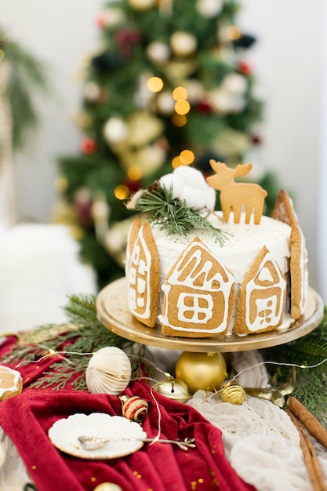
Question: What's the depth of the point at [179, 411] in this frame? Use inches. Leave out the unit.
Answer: 39.1

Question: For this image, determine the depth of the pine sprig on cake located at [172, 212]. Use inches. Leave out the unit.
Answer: 41.0

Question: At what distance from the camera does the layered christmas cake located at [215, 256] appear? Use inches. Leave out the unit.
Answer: 39.1

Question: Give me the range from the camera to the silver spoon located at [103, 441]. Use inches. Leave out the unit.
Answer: 35.9

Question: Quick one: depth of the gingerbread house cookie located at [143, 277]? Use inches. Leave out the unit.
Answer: 40.5

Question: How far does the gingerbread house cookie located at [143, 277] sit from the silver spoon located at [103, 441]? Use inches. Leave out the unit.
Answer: 8.7

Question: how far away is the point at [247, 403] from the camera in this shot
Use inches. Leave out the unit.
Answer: 40.0

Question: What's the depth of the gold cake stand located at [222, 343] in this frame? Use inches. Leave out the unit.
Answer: 38.8

